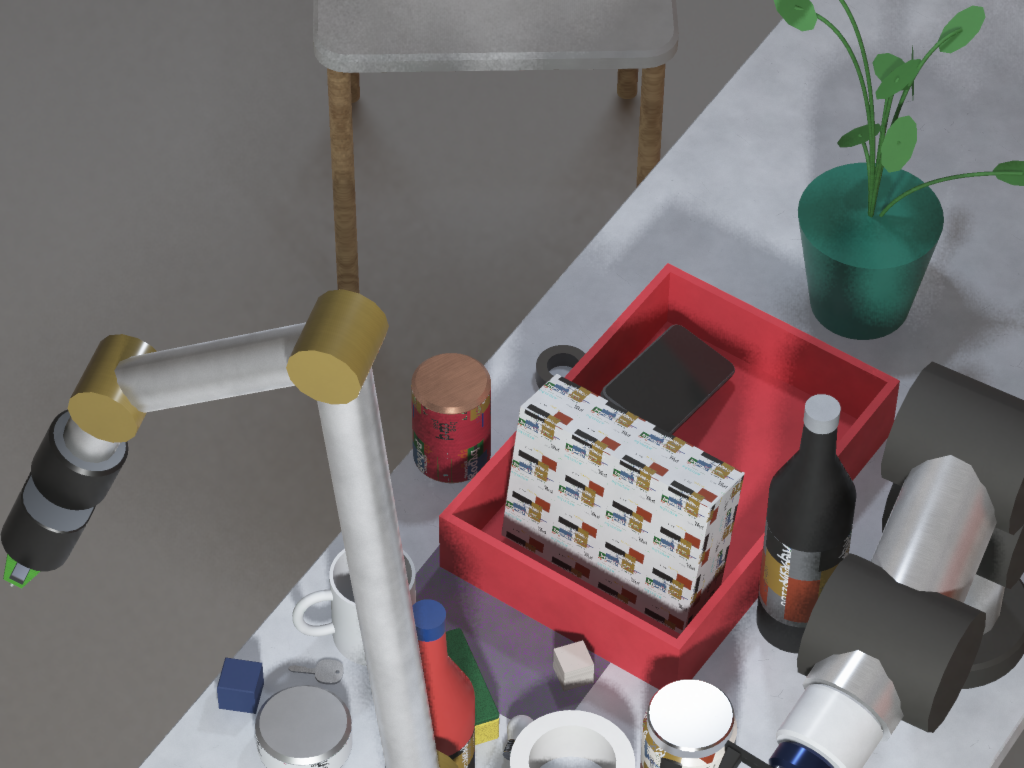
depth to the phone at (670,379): 3.24 meters
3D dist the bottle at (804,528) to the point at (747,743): 0.21 meters
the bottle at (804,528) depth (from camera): 2.97 meters
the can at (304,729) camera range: 3.01 meters
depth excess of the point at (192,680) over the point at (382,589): 1.49 meters
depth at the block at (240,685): 3.04 meters
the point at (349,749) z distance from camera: 3.02 meters
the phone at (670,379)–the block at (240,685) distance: 0.52 meters
